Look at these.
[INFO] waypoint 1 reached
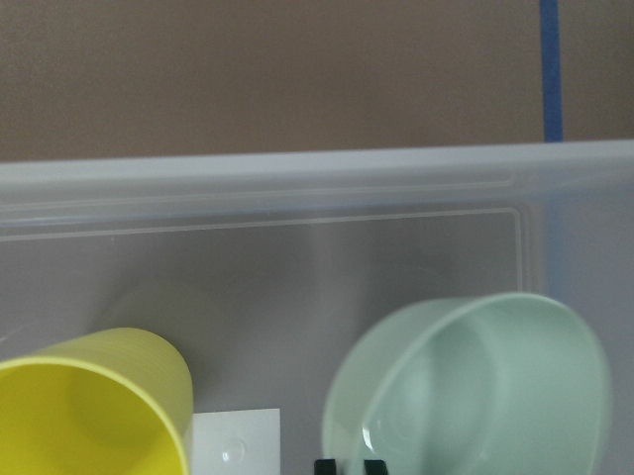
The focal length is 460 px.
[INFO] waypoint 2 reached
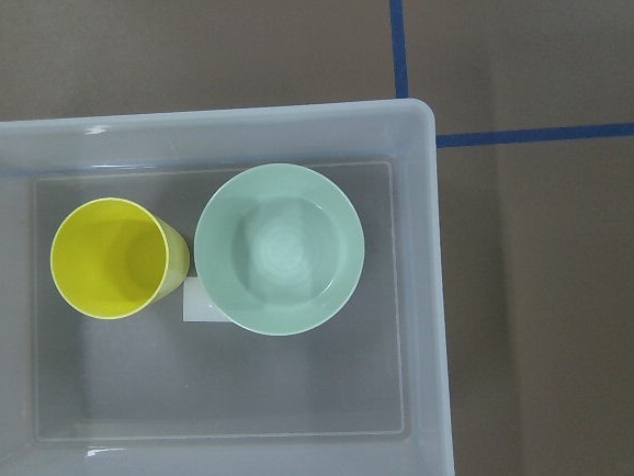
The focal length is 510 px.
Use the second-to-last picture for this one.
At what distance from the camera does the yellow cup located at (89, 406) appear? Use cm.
21.1 cm.
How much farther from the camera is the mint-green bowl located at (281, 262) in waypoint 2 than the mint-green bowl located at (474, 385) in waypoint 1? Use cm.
18.2 cm.
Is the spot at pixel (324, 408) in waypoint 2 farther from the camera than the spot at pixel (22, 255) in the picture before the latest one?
Yes.
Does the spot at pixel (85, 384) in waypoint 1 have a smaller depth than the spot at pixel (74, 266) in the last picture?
Yes.
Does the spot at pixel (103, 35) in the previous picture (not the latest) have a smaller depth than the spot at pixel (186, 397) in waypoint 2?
Yes.
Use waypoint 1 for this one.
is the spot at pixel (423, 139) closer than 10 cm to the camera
No.
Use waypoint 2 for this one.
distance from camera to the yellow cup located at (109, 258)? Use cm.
38.0 cm.
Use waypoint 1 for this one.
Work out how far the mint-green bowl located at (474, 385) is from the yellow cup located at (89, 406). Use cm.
17.9 cm.
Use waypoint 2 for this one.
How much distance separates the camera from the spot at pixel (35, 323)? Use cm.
40.5 cm.
